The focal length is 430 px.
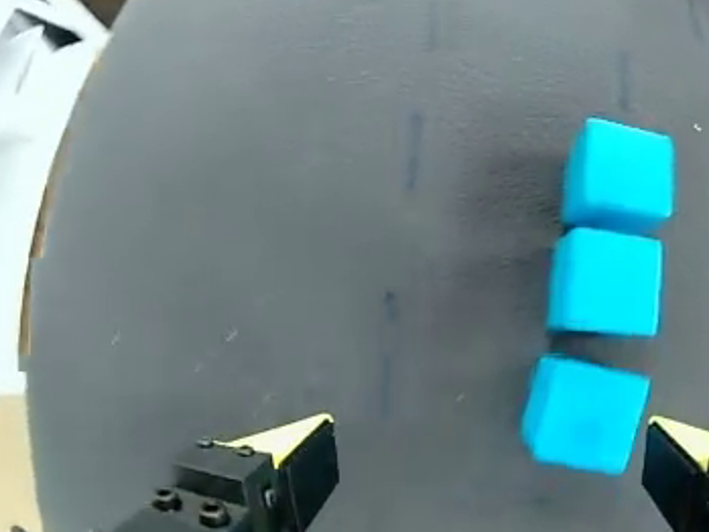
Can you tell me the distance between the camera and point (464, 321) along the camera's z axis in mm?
145

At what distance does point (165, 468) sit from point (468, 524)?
0.132m

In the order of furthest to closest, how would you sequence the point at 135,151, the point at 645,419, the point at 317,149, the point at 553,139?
the point at 135,151
the point at 317,149
the point at 553,139
the point at 645,419

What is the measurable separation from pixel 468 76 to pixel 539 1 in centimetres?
5.9

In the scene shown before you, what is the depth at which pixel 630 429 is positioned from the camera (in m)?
0.100

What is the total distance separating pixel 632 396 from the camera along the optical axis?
101 millimetres

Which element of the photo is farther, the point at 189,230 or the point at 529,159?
the point at 189,230

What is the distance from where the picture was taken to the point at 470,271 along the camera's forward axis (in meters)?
0.147

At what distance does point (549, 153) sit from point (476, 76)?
1.78 inches

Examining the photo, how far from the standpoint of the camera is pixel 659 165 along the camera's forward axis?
0.355 ft

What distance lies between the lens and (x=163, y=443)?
6.60 inches

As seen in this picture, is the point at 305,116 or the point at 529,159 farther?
the point at 305,116

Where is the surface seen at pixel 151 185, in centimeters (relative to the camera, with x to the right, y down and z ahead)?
(-10.0, -3.7, 18.8)

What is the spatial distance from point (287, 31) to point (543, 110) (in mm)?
126

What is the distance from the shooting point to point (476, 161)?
153 millimetres

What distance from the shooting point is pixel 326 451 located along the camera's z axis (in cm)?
10.5

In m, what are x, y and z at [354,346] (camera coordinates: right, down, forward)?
(-0.001, 0.029, 0.153)

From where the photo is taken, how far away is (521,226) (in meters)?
0.145

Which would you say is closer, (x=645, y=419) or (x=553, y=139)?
(x=645, y=419)

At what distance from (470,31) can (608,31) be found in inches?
2.57

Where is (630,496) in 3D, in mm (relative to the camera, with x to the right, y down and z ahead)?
(97, 90, 119)

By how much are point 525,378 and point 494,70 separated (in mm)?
124

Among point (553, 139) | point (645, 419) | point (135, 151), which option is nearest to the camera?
point (645, 419)
